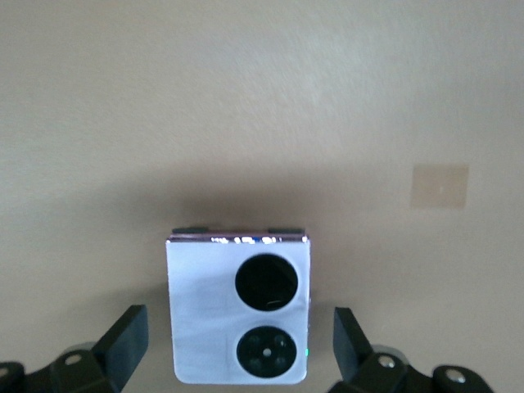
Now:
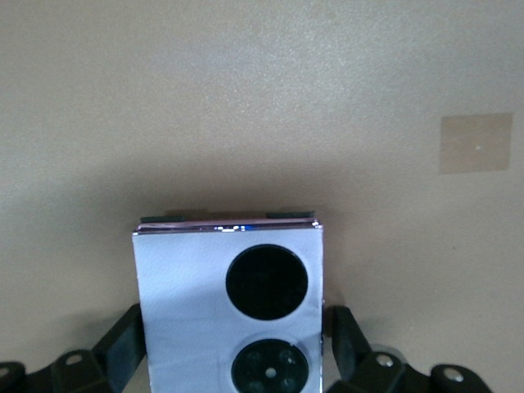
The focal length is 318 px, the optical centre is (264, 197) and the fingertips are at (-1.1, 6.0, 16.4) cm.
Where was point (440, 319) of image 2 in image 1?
[410, 310]
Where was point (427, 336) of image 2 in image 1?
[399, 321]
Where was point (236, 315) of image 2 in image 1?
[242, 307]
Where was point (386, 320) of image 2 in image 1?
[363, 306]
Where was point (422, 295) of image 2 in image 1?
[394, 292]
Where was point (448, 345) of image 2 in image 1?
[419, 326]
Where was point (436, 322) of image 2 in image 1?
[406, 312]
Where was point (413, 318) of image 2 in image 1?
[386, 307]
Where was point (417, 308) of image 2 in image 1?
[389, 300]
